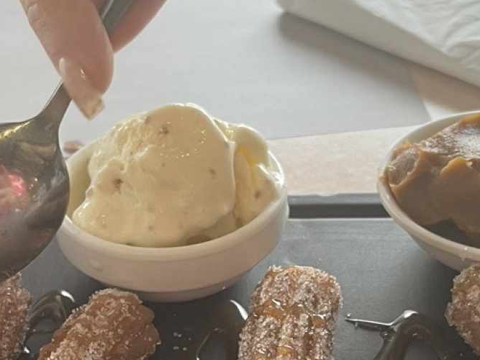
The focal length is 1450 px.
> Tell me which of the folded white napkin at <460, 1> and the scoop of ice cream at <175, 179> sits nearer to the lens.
The scoop of ice cream.
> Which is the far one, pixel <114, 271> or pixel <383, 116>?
Pixel <383, 116>.
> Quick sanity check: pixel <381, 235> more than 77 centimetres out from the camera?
No.
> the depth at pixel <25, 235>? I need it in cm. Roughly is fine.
38 centimetres.
